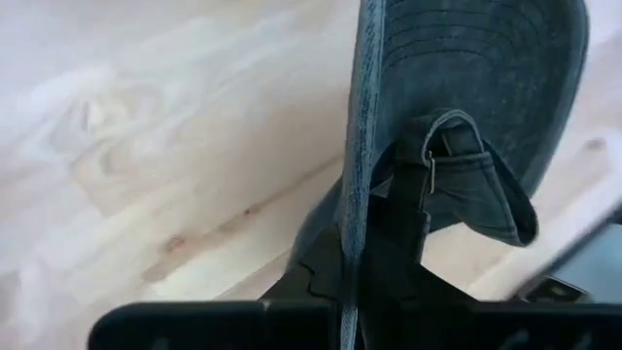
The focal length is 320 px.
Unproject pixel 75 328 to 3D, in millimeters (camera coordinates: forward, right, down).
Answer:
(219, -167, 105)

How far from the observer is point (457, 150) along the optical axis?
0.459 ft

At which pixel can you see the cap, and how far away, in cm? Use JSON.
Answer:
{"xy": [466, 79], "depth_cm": 15.4}

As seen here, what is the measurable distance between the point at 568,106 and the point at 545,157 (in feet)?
0.09

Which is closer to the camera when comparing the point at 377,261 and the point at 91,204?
the point at 377,261

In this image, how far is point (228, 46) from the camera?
0.748ft

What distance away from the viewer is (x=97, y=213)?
0.701 ft

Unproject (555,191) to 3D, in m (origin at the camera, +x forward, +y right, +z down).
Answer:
(0.341, 0.265, 0.014)

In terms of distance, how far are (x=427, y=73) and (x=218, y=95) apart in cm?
14.8

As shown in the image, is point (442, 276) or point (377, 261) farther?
point (442, 276)

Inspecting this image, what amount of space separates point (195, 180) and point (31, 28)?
0.437 ft

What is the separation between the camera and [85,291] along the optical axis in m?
0.22

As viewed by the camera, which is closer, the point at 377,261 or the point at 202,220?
the point at 377,261

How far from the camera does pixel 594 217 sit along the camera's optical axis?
1.191 feet

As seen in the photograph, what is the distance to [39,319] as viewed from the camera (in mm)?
210

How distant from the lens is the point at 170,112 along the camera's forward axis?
22.1 cm

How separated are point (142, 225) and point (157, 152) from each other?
5.3 cm

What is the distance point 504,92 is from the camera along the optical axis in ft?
0.53
